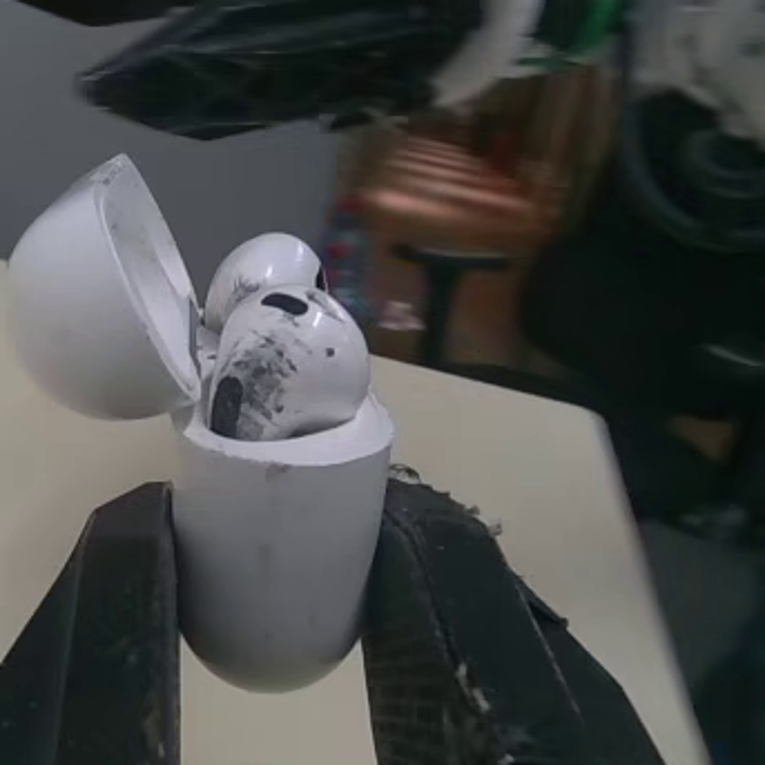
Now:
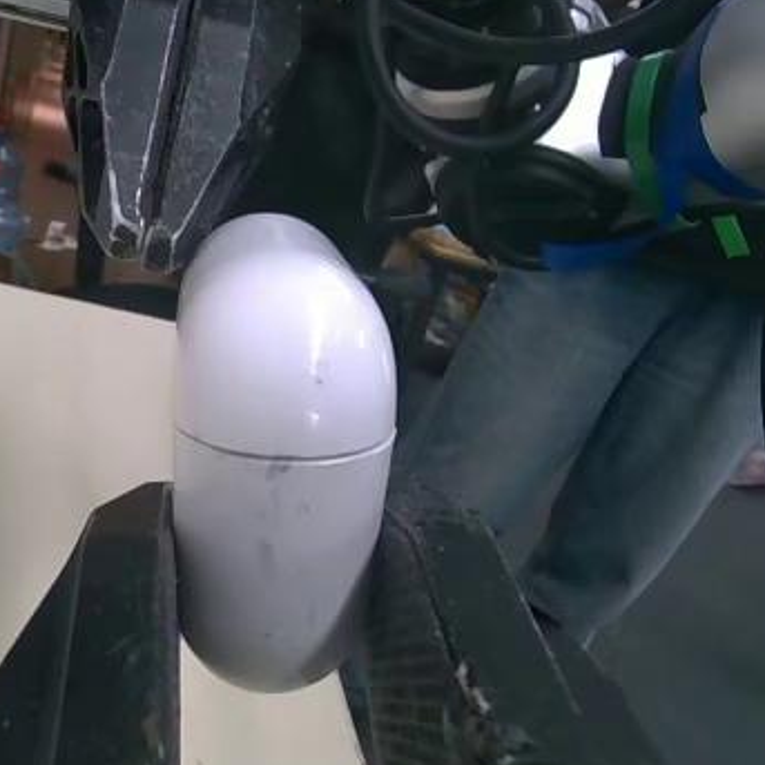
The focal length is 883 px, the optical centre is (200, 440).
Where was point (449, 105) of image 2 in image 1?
moved
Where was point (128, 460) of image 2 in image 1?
hidden
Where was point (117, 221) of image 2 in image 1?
moved
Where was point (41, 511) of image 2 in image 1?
hidden
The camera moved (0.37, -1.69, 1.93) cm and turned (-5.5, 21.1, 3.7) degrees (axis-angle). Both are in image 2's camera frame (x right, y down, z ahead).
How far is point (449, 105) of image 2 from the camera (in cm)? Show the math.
In image 1: it moved, so can't triangulate
Estimated depth ≈ 19.9 cm
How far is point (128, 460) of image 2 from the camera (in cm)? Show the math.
In image 1: hidden, so can't triangulate
Estimated depth ≈ 40.5 cm
